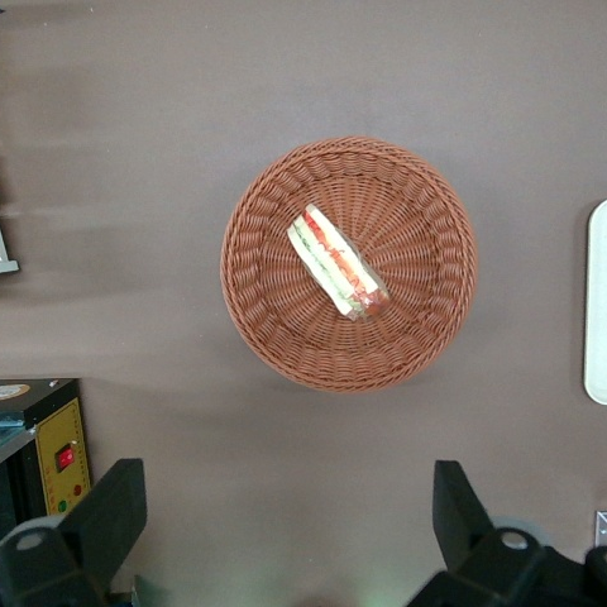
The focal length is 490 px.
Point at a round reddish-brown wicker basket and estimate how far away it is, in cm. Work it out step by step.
Pixel: (264, 329)
Edges: (258, 355), (439, 175)
Size in pixels = sqrt((439 - 258)**2 + (355 - 175)**2) = 255 px
Actual size ~ 29.2 cm
Distance = focal length * actual size / size in pixels = 490 * 29.2 / 255 = 56.1 cm
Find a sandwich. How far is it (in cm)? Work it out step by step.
Pixel: (338, 264)
Edges: (315, 279), (353, 248)
Size in pixels = sqrt((353 - 315)**2 + (279 - 248)**2) = 49 px
Actual size ~ 5.2 cm
Distance = focal length * actual size / size in pixels = 490 * 5.2 / 49 = 52.0 cm
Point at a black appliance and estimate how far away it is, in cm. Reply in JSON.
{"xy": [10, 443], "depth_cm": 50.9}
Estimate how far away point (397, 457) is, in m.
0.662
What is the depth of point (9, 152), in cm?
60.0
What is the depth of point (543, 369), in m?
0.635
